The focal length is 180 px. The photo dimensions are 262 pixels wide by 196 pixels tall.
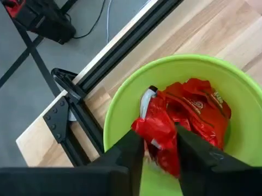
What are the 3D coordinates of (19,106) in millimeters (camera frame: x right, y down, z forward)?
(-981, 75, 1597)

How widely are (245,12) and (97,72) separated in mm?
238

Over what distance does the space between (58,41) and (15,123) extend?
33.56 inches

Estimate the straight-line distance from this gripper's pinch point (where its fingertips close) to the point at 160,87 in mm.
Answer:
94

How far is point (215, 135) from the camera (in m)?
0.16

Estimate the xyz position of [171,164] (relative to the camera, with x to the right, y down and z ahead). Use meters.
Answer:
(0.023, 0.037, 0.096)

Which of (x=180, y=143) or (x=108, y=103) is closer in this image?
(x=180, y=143)

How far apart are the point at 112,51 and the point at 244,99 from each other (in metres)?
0.21

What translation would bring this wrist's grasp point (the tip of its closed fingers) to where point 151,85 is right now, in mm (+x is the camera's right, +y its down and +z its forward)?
(6, -34, 80)

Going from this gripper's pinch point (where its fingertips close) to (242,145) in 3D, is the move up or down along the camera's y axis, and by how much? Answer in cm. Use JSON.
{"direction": "down", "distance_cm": 3.0}

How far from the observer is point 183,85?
0.617ft

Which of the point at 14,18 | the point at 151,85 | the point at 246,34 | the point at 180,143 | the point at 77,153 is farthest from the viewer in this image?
the point at 14,18

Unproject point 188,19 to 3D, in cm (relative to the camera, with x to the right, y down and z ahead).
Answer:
(8.6, -11.8, 26.2)

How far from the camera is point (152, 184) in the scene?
0.19 m

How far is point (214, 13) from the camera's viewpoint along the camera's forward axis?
9.75 inches

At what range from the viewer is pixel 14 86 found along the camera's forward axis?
1.63m

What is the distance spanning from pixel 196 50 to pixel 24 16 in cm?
115.7

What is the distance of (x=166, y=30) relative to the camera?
27.4 cm

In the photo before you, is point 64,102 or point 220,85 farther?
point 64,102

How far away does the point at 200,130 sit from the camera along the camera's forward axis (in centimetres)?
17.0

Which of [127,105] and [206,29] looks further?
[206,29]

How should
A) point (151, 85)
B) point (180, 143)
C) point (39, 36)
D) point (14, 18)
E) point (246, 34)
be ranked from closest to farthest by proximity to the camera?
1. point (180, 143)
2. point (151, 85)
3. point (246, 34)
4. point (14, 18)
5. point (39, 36)

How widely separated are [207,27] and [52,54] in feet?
4.76

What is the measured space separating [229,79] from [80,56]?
132.9cm

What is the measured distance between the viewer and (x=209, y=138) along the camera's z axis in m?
0.16

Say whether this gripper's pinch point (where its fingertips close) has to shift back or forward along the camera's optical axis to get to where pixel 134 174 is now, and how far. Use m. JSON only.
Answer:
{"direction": "back", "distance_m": 0.040}

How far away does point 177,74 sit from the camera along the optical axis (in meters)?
0.17
